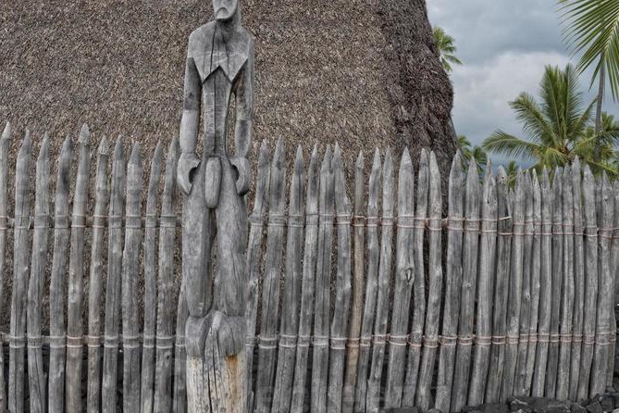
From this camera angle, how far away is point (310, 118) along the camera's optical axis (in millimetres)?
7478

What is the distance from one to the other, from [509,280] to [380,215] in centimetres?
120

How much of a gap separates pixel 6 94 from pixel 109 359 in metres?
3.08

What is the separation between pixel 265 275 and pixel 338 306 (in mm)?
607

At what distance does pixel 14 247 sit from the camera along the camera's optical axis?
19.3 feet

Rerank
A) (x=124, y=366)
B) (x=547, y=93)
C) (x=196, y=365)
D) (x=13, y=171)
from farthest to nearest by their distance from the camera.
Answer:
1. (x=547, y=93)
2. (x=13, y=171)
3. (x=124, y=366)
4. (x=196, y=365)

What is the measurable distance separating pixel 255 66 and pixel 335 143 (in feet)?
4.67

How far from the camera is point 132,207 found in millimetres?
5865

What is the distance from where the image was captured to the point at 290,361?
6093 millimetres

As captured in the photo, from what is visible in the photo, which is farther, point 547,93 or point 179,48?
point 547,93

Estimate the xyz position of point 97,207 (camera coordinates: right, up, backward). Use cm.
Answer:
(-151, -1, -585)

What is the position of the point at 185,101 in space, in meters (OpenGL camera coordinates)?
(-0.67, 0.56, -4.49)

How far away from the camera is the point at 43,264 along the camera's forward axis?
19.2 feet

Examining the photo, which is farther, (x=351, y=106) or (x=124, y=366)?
(x=351, y=106)

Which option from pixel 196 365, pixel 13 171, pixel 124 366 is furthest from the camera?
pixel 13 171

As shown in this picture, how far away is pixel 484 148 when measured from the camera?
2755cm

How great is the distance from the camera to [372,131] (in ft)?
24.8

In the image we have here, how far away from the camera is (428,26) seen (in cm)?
869

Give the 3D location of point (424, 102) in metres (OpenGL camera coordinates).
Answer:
(1.04, 0.96, -7.93)

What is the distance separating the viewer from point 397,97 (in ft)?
25.5

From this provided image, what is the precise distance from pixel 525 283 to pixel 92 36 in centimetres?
452

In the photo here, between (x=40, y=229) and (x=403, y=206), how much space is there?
8.66ft

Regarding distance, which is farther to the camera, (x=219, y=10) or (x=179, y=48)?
(x=179, y=48)
